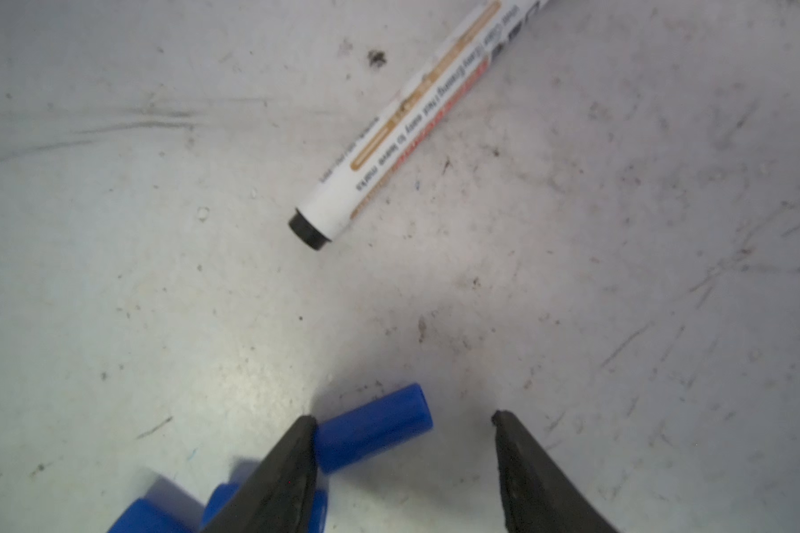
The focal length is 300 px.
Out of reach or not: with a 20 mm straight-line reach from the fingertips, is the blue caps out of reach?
no
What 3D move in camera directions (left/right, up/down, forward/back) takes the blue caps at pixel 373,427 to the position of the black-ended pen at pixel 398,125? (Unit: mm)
8 mm to the right, 82 mm up, 7 mm back
